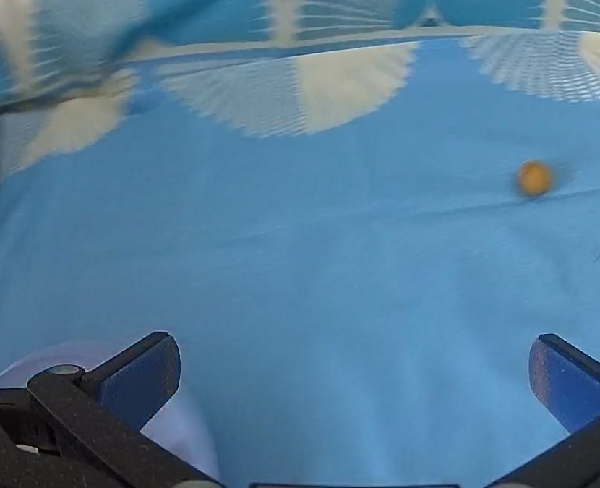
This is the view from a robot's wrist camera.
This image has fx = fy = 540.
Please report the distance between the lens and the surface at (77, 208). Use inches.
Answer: 17.8 inches
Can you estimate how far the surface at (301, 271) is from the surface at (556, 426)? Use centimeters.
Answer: 20.8 centimeters
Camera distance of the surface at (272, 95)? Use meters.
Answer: 0.504 meters
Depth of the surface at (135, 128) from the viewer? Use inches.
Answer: 20.1 inches
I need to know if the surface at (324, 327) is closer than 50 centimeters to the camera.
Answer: Yes
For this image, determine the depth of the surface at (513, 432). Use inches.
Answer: 11.7 inches
